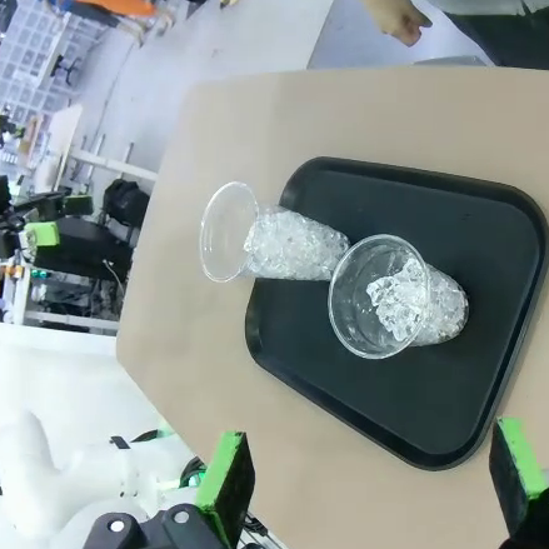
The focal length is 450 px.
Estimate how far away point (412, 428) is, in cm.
41.1
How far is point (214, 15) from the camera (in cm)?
279.0
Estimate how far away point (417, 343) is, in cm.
34.0
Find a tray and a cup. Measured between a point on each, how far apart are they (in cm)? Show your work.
Tray: pixel (424, 402), depth ≈ 40.6 cm
Cup: pixel (263, 244), depth ≈ 37.9 cm
Offset in the image plane ≈ 20.4 cm
Depth offset = 40.6 − 37.9 = 2.7 cm
Distance = √(offset in the image plane² + depth offset²) = √(20.4² + 2.7²) = 20.6 cm
